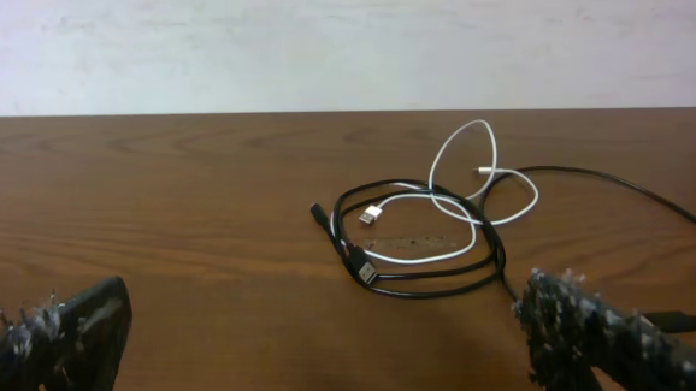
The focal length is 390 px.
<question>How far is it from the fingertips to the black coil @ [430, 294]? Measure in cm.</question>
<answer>23.2</answer>
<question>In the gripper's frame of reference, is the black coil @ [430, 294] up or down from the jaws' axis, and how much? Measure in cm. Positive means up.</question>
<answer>-13.8</answer>
